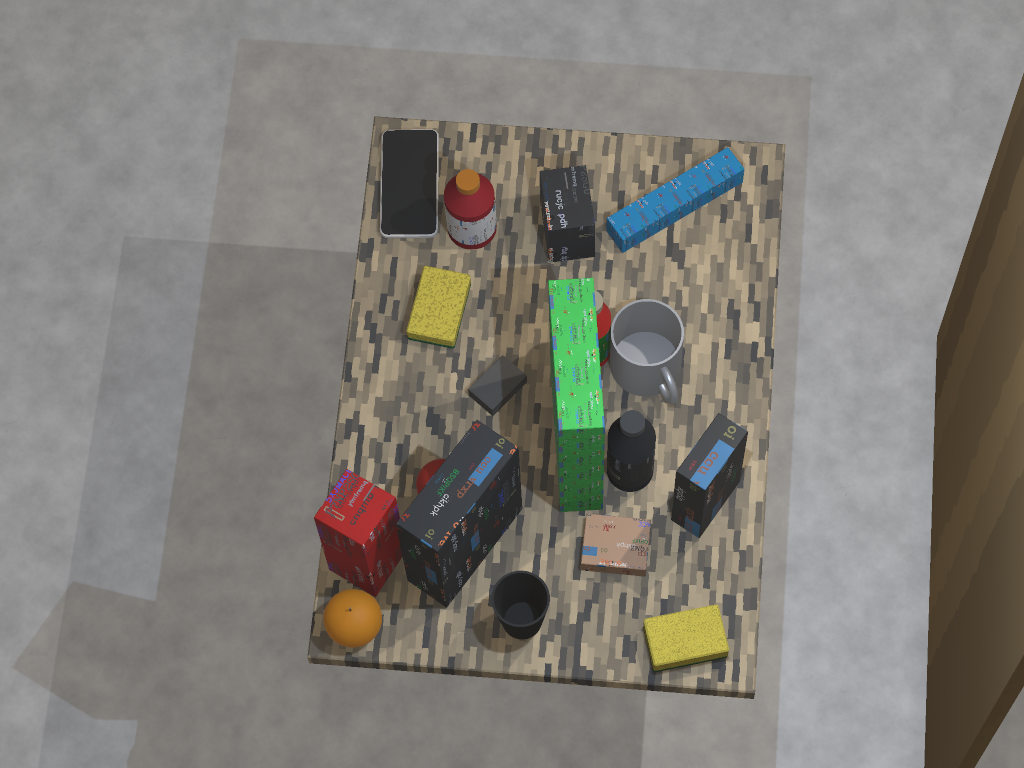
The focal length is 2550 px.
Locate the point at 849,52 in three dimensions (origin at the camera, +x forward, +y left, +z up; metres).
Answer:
(4.131, -0.547, 0.537)

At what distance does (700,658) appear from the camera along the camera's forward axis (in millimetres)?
3092

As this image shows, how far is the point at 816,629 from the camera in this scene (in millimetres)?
3768

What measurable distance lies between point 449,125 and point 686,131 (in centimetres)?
77.7

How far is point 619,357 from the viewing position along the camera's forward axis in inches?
124.82

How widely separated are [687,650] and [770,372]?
395 mm

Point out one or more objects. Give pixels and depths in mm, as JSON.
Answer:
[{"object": "box", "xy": [567, 213], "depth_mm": 3239}, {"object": "sponge", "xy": [685, 638], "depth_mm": 3093}]

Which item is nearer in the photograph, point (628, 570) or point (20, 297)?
point (628, 570)

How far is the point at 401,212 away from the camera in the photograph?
10.971ft

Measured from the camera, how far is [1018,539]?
292.1 centimetres

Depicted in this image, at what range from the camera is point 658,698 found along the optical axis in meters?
3.734

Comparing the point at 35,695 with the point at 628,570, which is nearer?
the point at 628,570

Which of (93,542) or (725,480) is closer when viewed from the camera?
(725,480)

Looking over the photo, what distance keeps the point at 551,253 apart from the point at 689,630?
1.752 feet

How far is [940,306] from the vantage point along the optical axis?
3.958 metres

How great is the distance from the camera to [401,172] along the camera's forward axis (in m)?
3.366

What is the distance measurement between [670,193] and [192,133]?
108.5 cm

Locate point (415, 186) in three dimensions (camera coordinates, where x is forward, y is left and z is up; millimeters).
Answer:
(3358, 127, 260)
